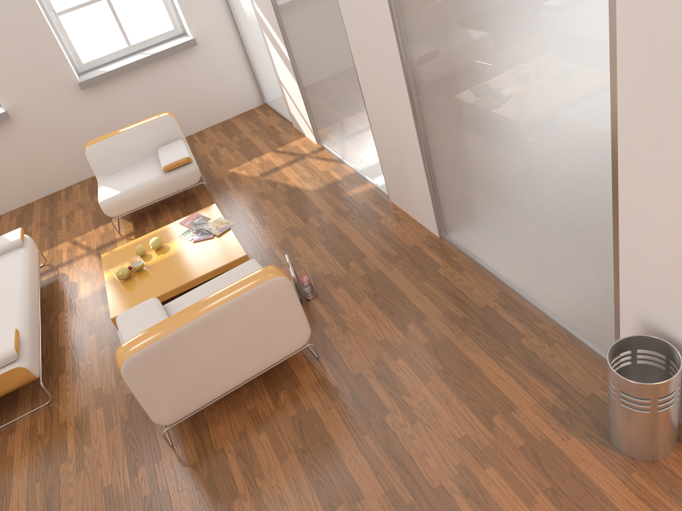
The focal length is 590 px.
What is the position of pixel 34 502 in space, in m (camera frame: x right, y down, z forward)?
(-1.57, 1.26, 3.02)

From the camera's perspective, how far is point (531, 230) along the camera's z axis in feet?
9.33

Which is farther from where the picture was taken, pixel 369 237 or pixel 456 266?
pixel 369 237

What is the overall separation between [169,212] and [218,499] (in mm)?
3255

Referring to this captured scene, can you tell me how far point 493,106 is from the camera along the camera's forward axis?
2668 millimetres

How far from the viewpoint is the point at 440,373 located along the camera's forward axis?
2976 millimetres

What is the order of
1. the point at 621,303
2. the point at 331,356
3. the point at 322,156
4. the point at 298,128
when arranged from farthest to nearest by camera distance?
the point at 298,128 → the point at 322,156 → the point at 331,356 → the point at 621,303

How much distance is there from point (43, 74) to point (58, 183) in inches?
47.5

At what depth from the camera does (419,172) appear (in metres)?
3.74

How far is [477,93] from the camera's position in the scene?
2.74m

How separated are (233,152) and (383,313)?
338 centimetres

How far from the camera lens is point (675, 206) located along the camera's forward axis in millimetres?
1919

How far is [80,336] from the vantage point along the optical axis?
416 cm

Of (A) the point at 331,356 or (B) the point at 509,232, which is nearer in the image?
(B) the point at 509,232

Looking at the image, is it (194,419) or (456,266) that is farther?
(456,266)

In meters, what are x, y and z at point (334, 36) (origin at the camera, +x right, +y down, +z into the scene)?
(-0.05, -1.52, 4.09)

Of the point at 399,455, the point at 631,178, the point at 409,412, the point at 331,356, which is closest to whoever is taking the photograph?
the point at 631,178

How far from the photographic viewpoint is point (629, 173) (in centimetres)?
205

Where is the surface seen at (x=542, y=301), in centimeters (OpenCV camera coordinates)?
(105, 24, 307)

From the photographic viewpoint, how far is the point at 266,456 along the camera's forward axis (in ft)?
9.35

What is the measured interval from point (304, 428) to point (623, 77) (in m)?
2.08

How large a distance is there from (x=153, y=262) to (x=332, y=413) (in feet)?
6.96

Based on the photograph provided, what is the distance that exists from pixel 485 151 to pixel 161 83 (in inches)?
191
